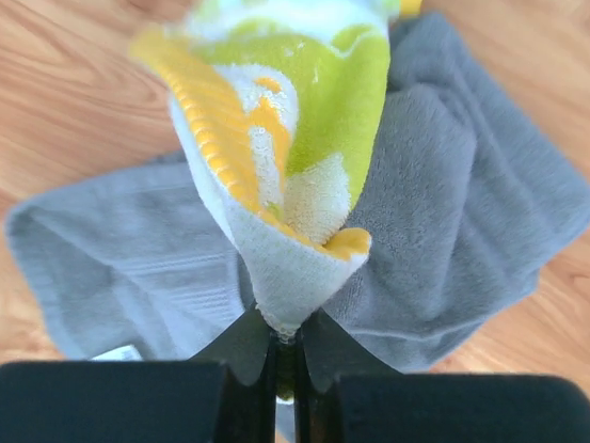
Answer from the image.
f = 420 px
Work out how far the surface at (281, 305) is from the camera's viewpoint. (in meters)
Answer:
0.103 m, roughly.
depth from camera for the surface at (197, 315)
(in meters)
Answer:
Close to 0.269 m.
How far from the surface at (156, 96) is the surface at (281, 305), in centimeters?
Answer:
23.7 cm
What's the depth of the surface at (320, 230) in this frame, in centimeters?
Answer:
13.1 cm from the camera.
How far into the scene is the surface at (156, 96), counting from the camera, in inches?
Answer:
Approximately 11.5 in.
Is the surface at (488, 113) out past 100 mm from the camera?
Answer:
Yes.
